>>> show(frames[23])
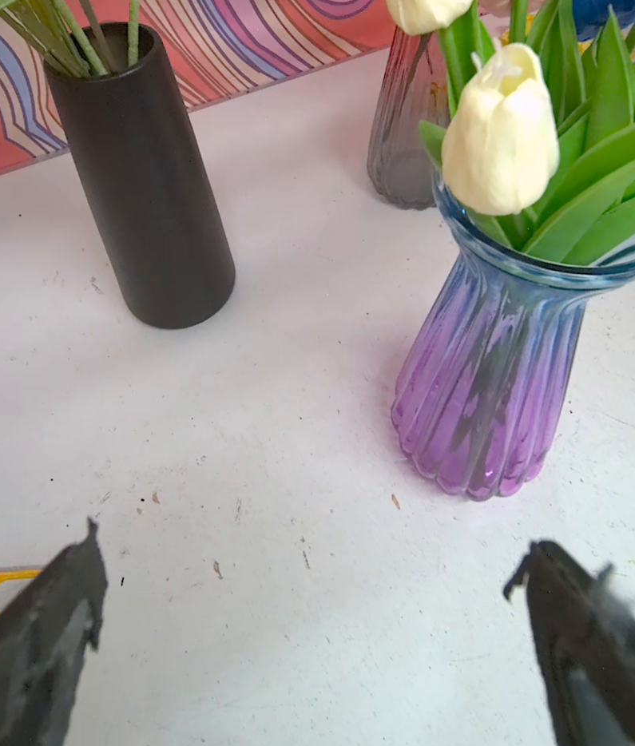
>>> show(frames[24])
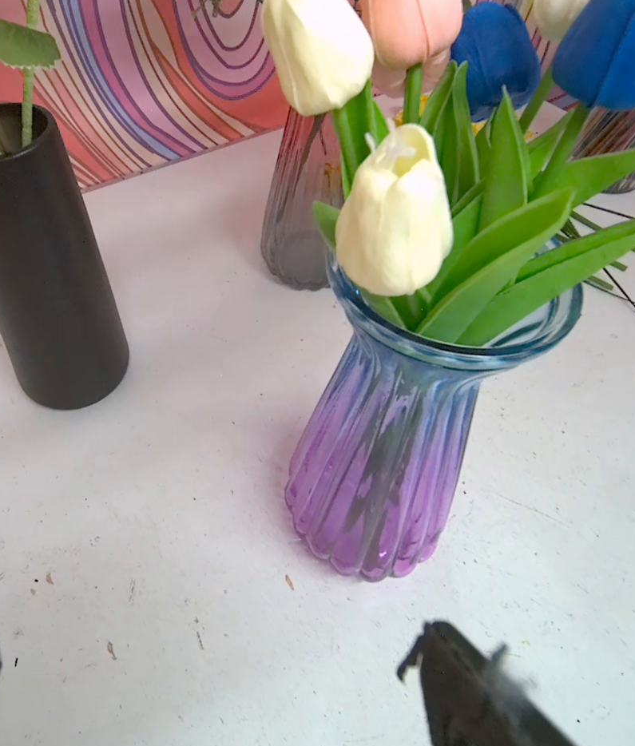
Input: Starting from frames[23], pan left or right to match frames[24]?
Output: right
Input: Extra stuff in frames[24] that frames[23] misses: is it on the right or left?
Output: right
